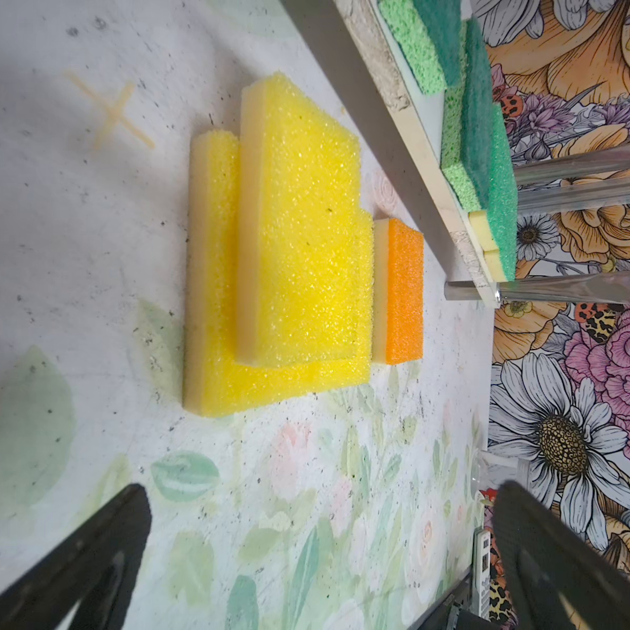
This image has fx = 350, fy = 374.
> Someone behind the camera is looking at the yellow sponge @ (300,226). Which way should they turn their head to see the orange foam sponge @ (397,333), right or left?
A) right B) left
A
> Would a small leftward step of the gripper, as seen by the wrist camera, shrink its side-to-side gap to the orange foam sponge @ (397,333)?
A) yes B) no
B
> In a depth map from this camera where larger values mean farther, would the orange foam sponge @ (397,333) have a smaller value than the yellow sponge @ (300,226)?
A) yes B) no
B
